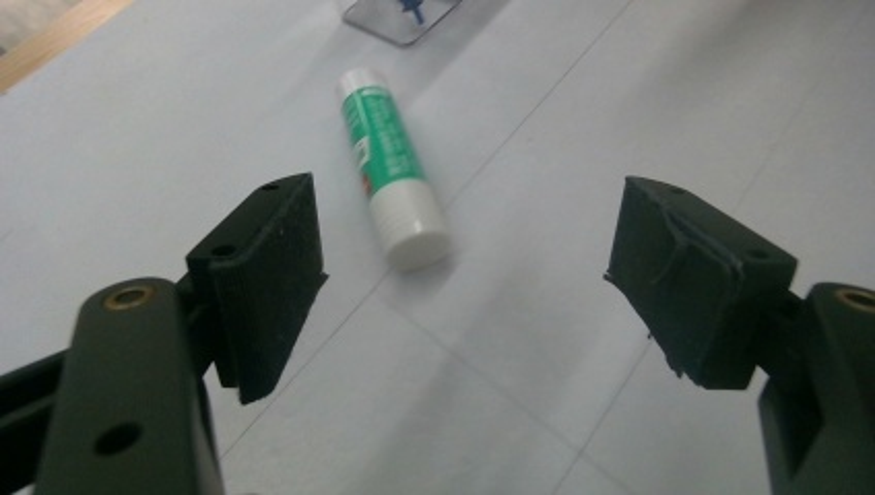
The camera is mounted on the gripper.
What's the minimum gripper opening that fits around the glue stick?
23mm

